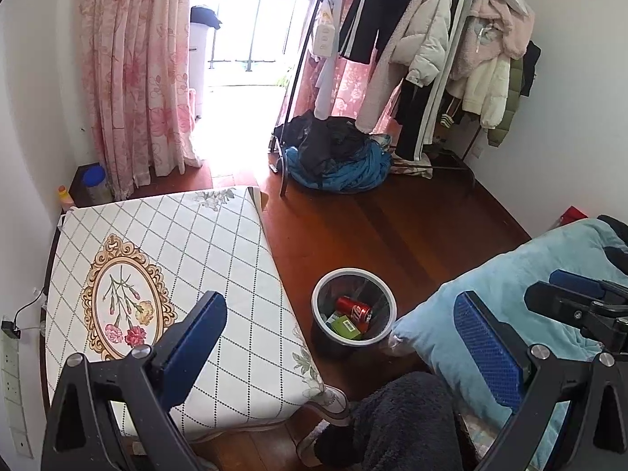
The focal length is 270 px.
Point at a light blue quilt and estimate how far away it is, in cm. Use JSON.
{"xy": [502, 291], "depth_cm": 50.3}
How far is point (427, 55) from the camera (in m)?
0.965
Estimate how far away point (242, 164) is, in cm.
153.2
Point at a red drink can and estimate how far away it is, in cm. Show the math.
Pixel: (357, 311)
Opposite edges: (335, 303), (371, 318)
Apparent size = sqrt((371 - 335)^2 + (318 - 303)^2) = 39 px
Real size: about 12.7 cm
Depth = focal length * real size / apparent size = 270 * 12.7 / 39 = 87.9 cm
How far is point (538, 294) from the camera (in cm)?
12.3
